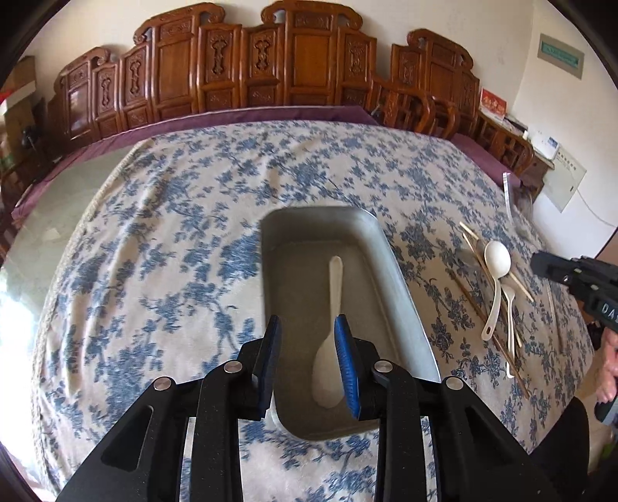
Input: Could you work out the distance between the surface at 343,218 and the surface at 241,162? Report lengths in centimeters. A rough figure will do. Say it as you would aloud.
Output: Twenty-five centimetres.
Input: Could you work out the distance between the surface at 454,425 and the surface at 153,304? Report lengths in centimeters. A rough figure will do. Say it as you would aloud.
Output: Twenty-seven centimetres.
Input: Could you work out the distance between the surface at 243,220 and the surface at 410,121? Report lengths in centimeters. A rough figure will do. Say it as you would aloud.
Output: Eighty-three centimetres.
